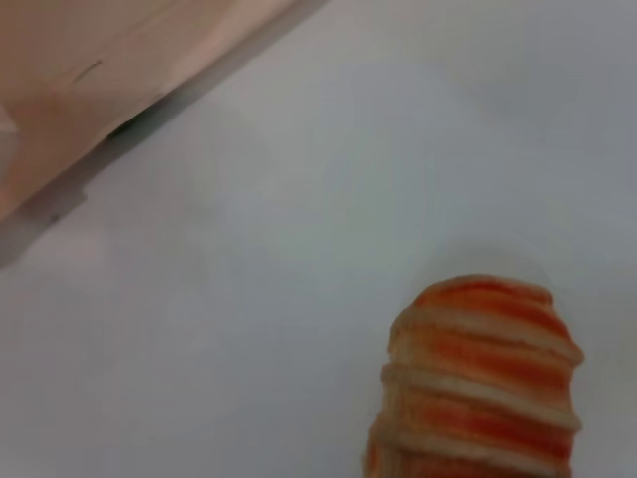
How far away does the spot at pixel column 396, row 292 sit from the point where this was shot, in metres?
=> Roughly 0.226 m
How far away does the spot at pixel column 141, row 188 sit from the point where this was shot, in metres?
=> Roughly 0.241 m
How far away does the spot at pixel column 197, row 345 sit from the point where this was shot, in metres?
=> Roughly 0.223 m
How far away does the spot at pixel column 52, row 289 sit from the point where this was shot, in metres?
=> Roughly 0.232 m
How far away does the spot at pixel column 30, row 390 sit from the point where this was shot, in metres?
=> Roughly 0.221 m
